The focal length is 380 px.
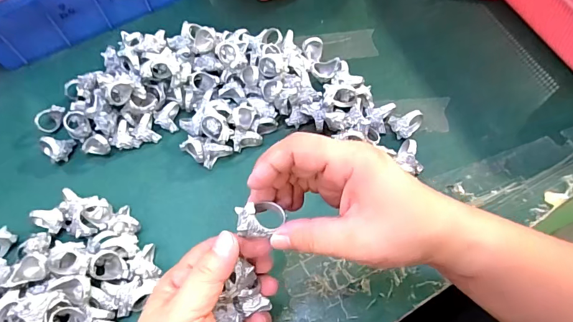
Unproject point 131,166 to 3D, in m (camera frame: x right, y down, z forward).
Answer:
(-0.161, 0.006, 0.395)

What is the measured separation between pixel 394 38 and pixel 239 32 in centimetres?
18.4

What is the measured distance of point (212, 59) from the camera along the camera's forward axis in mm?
417

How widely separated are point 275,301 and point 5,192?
11.69 inches

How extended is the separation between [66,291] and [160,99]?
202mm

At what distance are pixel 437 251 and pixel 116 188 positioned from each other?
305 millimetres

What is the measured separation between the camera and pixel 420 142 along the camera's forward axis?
15.05 inches

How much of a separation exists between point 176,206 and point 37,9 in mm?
287

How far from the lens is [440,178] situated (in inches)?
14.26

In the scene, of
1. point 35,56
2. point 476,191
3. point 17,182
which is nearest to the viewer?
point 476,191

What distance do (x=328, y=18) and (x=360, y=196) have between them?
1.094 feet

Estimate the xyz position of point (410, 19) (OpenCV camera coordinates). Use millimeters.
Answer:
(152, -173, 466)

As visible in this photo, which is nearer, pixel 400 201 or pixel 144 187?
pixel 400 201

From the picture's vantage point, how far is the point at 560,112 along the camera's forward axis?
15.25 inches

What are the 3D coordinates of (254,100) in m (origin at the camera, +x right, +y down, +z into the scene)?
(-0.033, -0.062, 0.391)

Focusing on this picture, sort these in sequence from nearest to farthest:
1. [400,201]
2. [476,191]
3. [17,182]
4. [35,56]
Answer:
[400,201]
[476,191]
[17,182]
[35,56]

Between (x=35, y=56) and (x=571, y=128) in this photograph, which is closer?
(x=571, y=128)

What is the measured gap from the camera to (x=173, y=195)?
375 mm

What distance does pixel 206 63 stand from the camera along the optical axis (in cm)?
41.8

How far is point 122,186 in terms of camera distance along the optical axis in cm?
38.1

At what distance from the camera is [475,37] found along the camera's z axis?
446 mm

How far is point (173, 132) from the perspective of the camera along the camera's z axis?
0.410 meters
